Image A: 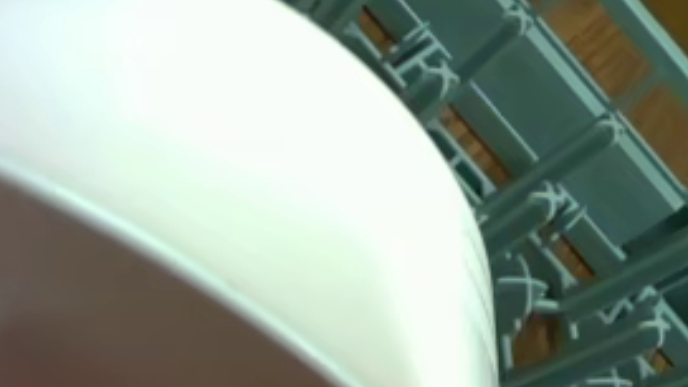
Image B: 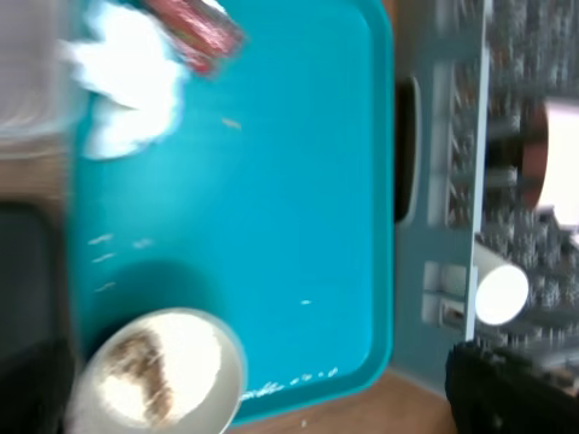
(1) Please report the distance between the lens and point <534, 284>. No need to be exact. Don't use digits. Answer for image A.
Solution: three hundred nineteen millimetres
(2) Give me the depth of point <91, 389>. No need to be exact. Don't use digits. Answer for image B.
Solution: two hundred eighty-five millimetres
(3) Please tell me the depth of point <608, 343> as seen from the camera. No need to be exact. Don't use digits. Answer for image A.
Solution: two hundred ninety-nine millimetres
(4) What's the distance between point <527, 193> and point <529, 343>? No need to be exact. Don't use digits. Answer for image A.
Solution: sixty-one millimetres
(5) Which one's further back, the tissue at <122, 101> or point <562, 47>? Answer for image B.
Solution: point <562, 47>
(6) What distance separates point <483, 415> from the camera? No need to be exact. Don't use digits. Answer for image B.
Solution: eighty-five millimetres
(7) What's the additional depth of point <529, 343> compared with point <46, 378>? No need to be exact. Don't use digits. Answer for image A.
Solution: one hundred sixty-two millimetres
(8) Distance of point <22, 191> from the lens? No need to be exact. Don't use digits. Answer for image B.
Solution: two hundred seventy-five millimetres
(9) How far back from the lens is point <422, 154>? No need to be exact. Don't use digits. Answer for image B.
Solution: four hundred six millimetres
